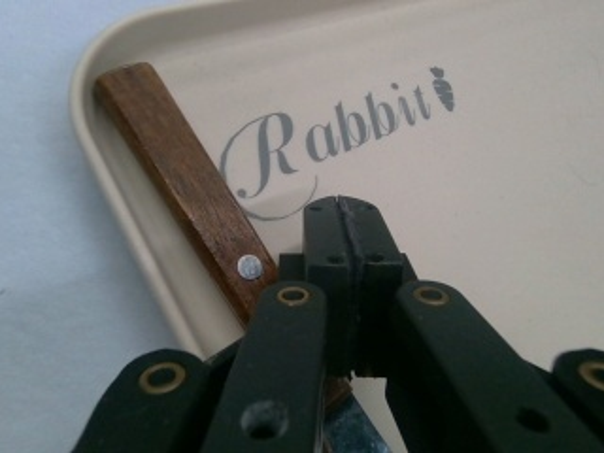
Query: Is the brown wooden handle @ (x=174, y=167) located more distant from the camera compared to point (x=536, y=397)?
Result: Yes
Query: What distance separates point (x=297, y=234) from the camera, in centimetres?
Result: Roughly 11.5 centimetres from the viewpoint.
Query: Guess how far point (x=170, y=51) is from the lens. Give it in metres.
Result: Depth: 0.121 metres.
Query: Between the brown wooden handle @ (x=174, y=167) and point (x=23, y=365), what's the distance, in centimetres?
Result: About 5.5 centimetres.
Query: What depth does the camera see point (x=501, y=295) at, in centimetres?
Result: Looks like 13.0 centimetres.
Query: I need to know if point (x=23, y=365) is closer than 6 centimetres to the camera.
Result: No
